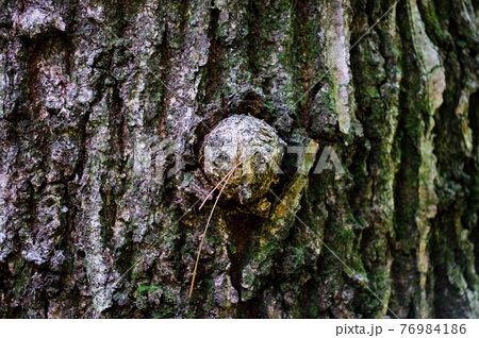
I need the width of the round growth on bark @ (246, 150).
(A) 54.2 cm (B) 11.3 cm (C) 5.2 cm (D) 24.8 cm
C
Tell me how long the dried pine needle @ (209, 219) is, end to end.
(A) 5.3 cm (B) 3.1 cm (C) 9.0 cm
C
